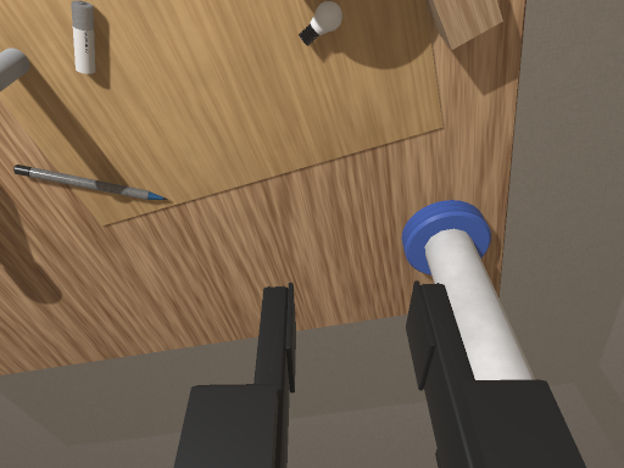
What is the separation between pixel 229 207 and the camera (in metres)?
0.454

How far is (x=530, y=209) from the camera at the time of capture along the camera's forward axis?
5.211 ft

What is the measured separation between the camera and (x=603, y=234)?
167.3cm

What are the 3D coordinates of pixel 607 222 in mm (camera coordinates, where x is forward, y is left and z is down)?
(1635, -1094, -43)

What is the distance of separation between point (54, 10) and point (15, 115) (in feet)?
0.344

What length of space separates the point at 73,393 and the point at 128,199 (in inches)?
90.42

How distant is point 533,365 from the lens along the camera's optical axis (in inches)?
87.23

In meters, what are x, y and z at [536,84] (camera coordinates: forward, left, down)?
(1.296, -0.660, -0.438)

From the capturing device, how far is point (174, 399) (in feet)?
7.710

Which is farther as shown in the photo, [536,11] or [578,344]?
[578,344]

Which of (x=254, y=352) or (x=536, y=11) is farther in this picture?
(x=254, y=352)

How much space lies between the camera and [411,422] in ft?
8.404

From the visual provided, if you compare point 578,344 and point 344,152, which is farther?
point 578,344

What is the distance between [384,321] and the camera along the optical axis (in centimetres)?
197.3

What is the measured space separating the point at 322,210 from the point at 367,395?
212.4 cm

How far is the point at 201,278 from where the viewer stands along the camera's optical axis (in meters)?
0.518

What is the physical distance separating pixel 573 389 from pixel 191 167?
2.627 meters
